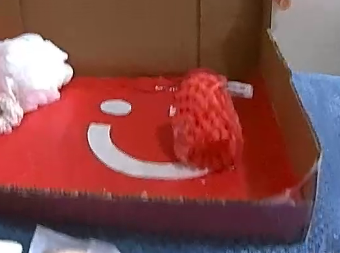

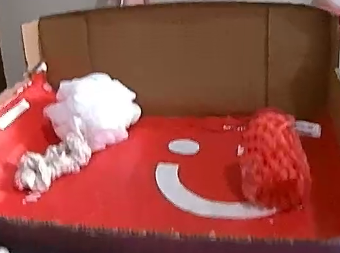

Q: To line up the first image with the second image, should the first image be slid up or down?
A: down
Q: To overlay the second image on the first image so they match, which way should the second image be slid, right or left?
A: left
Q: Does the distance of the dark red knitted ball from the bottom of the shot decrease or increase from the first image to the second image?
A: decrease
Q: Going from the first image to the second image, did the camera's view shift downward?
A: no
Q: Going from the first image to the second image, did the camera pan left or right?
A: left
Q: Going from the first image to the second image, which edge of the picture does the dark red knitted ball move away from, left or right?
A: left
